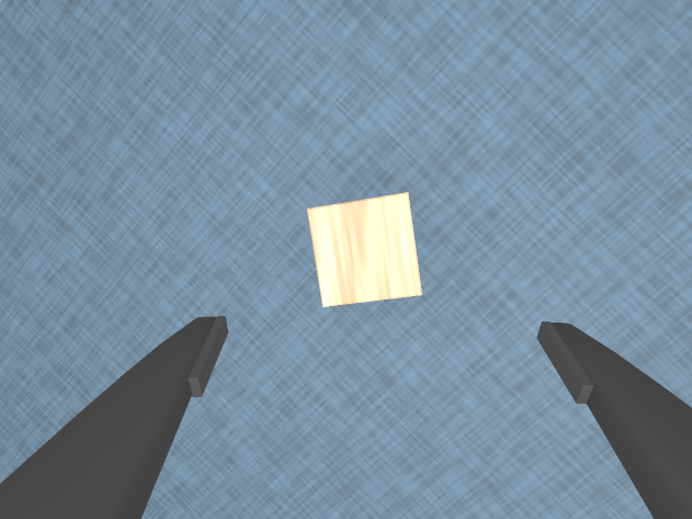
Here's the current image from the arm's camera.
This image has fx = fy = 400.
The block at [365, 250] is how far from the camera? Report lengths in inches. A rough figure will do. Tell me briefly.
It's about 6 inches away.

Tell me how far into the scene the point at [437, 148] sits, measured from the camera. Report lengths in inches. A rough figure will do. Tell me briefly.
7 inches.

is the point at [46, 136] more distant from the lens than the point at [393, 106]
Return a boolean.
True

